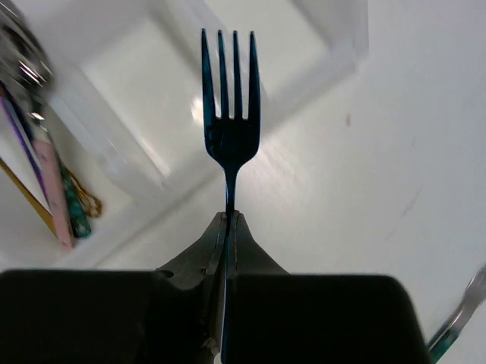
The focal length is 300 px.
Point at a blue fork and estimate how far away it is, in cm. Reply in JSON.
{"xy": [231, 139], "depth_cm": 12.8}
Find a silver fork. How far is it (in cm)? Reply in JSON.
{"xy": [474, 293], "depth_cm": 31.8}
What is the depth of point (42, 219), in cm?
30.4
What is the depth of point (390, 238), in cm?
31.6
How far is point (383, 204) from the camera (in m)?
0.32
